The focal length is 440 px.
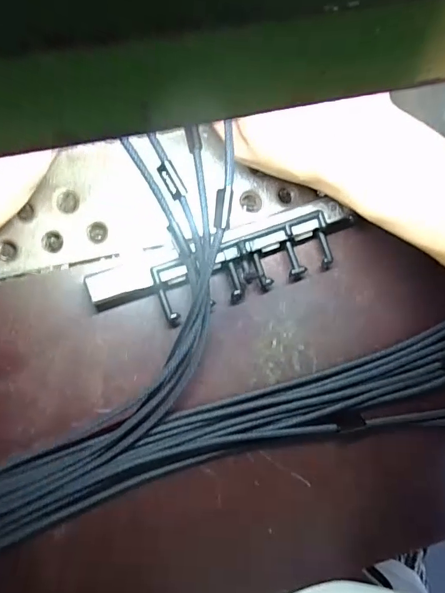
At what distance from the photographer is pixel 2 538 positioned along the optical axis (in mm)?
246

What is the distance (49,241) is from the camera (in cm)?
25.8

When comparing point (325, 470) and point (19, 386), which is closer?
point (19, 386)

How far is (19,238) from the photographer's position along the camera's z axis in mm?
255

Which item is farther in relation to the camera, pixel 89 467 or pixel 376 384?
pixel 376 384

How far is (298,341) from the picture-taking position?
278 millimetres

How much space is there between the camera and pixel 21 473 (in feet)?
0.819

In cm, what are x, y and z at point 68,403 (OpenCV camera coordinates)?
(-9.0, 6.2, 25.8)

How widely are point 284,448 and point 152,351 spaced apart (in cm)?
10.2

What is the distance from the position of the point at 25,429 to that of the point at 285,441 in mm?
154

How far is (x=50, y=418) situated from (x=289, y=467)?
0.485 feet

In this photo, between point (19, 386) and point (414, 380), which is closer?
point (19, 386)

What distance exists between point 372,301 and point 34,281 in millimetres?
209

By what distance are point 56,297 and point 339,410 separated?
0.183m

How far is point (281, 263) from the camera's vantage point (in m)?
0.276

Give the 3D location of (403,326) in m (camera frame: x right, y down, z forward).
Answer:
(0.121, 0.020, 0.297)

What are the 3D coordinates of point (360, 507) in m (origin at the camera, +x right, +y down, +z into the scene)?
(0.089, 0.136, 0.285)

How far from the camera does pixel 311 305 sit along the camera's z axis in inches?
11.03

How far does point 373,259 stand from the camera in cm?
28.9

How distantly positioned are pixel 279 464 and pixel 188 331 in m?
0.110

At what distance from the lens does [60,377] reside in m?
0.257
